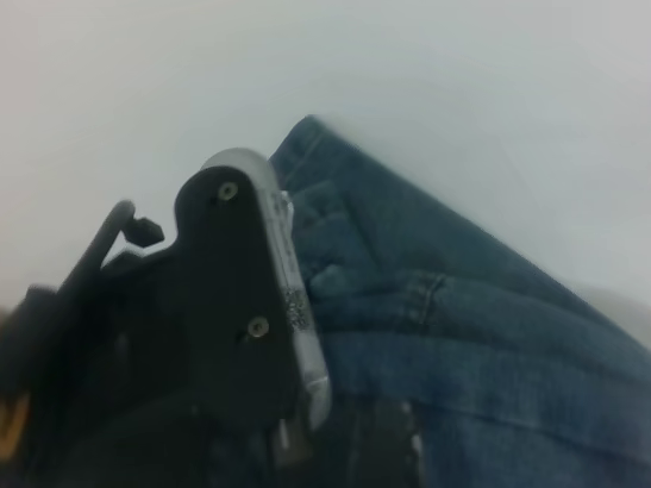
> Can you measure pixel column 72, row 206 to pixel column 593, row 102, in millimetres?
354 mm
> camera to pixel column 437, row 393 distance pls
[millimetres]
278 mm
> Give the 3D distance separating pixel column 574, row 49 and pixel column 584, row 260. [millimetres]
108 mm
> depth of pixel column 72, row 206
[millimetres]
516 mm
